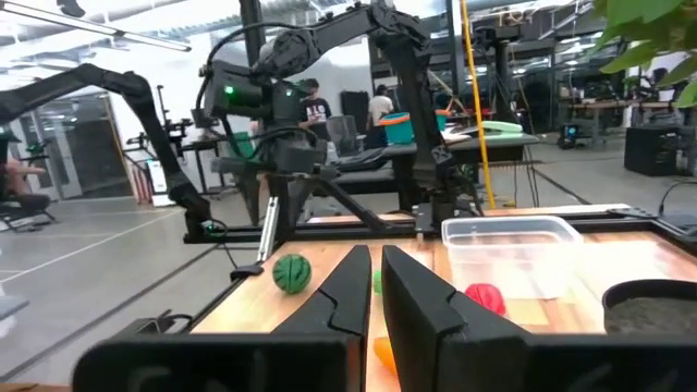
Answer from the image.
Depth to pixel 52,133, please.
445.5 centimetres
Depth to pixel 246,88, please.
48.1 centimetres
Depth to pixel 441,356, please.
6.3 centimetres
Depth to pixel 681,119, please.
372.4 centimetres
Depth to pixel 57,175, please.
449.8 centimetres
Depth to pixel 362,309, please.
6.7 centimetres
